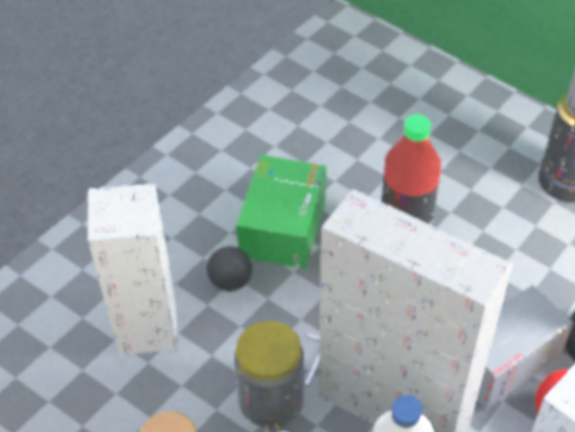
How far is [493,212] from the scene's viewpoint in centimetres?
136.3

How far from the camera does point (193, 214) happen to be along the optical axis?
1.37 meters

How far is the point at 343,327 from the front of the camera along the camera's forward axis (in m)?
1.05

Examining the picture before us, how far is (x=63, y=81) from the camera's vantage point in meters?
2.87

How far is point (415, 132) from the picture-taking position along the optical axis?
1.16m

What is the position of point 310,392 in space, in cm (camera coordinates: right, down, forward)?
(2.6, 20.8, 118.8)

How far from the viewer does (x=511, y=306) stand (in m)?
1.17

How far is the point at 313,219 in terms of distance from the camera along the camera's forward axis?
1293 millimetres

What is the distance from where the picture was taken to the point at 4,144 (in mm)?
2716

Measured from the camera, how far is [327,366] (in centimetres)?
112.2

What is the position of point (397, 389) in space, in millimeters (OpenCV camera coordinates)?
(117, 185, 1071)
